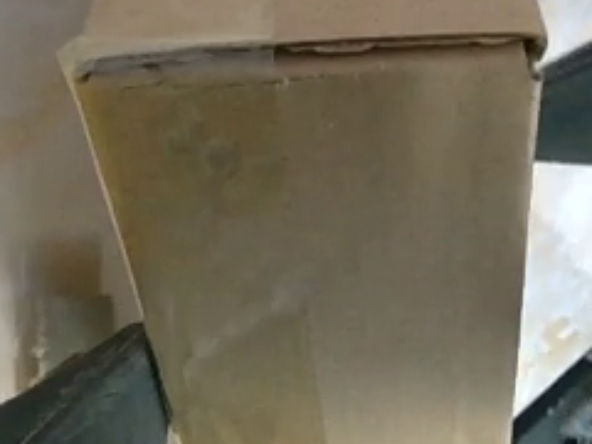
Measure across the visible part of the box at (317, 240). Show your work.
True size ≈ 5.0 cm
Endpoints: (138, 290), (528, 183)
Apparent size = √((528 - 138)² + (290 - 183)²) = 404 px
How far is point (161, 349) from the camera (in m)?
0.129
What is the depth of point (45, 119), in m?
0.178
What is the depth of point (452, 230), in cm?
11.7
